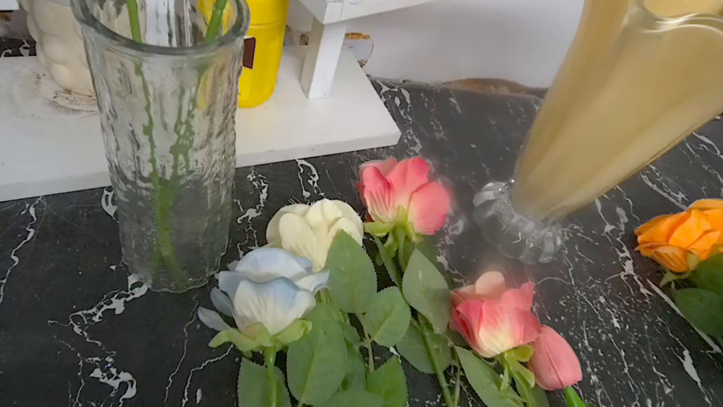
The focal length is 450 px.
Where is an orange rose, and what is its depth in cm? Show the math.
Location: (714, 225)
Edges: (691, 205), (706, 258)
Size in pixels = sqrt((706 - 691)**2 + (258 - 205)**2) = 55 px
Physical size ~ 5.1 cm
Depth = focal length * physical size / size in pixels = 450 * 5.1 / 55 = 41.7 cm
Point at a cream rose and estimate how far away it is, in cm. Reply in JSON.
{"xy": [302, 228], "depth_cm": 33.4}
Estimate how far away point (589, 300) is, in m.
0.414
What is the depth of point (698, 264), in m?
0.435
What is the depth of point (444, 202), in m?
0.388
